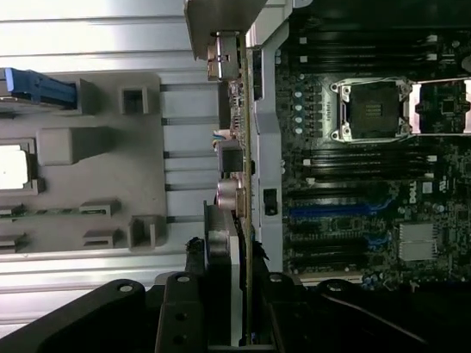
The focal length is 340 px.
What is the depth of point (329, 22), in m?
0.357
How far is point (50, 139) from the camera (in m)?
0.257
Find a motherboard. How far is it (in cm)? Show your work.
Location: (381, 108)
Endpoints: (380, 31), (380, 287)
Apparent size = 287 - 31 = 256 px
Physical size ≈ 30.5 cm
Depth = focal length * physical size / apparent size = 340 * 30.5 / 256 = 40.5 cm
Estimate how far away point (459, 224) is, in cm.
40.8
